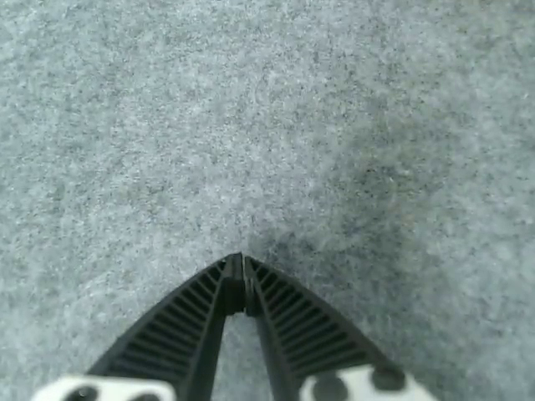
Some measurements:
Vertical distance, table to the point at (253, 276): 40 mm.
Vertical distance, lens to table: 160 mm.
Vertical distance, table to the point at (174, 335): 64 mm.
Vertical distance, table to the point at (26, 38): 0 mm.
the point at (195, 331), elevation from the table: 62 mm.
